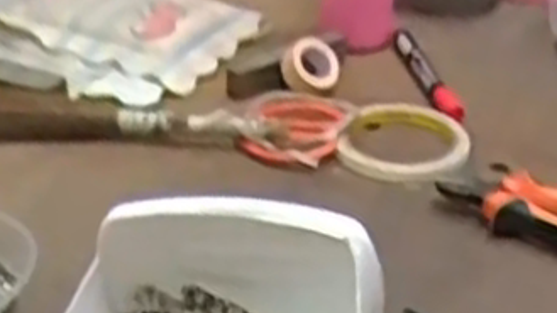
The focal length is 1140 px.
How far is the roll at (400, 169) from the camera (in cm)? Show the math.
Endpoints: (337, 139), (470, 152)
True span ≈ 9.5 cm
Apparent span = √((470 − 337)² + (152 − 139)²) = 134 px
Distance = focal length × true span / apparent span = 1140 × 9.5 / 134 = 80.8 cm
